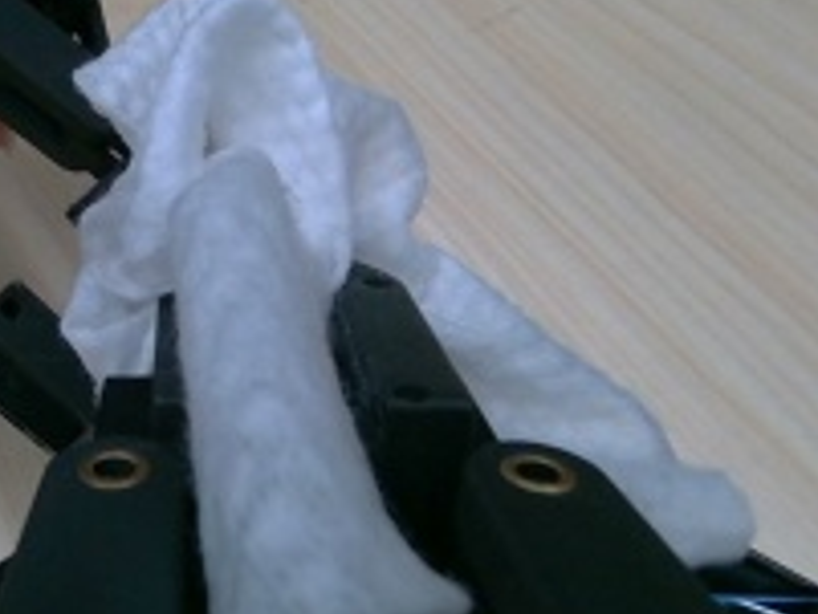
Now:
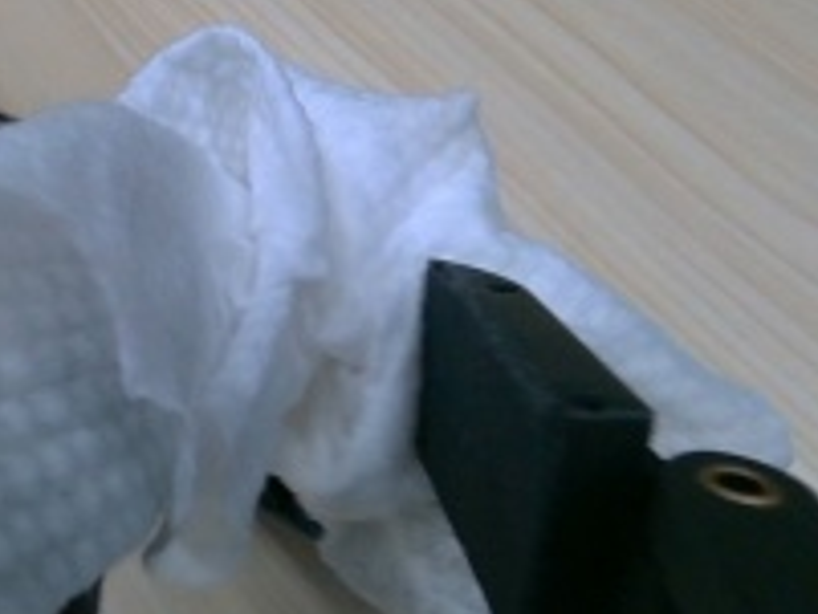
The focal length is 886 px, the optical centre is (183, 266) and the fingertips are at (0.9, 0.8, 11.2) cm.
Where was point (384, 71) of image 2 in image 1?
[739, 265]
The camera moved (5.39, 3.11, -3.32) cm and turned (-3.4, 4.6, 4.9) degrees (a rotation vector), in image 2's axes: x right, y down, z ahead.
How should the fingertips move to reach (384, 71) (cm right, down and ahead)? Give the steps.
In image 1: (739, 265)
Lens distortion: small
Corrected for the turn = (739, 265) rotated by (3.4, -4.6, -4.9) degrees = (642, 171)
Parallax in x = 642 − 384 = 258 px
Pixels from centre = 642 − 183 = 459 px
Depth = (focal length × move right − pixels from centre × move ahead) / parallax = (886 × 5.39 − 459 × (-3.32)) / 258 = (4775.54 − (-1523.88)) / 258 = 6299.42 / 258 = 24.4 cm
Right of the camera = (x − centre x) × depth / focal length = (384 − 183) × 24.4 / 886 = 5.5 cm
Down from the camera = (y − centre y) × depth / focal length = (71 − 266) × 24.4 / 886 = -5.4 cm
Offset = (right, down, depth) − fingertips = (5.5, -5.4, 24.4) − (0.9, 0.8, 11.2) = (4.6, -6.2, 13.2) cm
Between the fingers? no
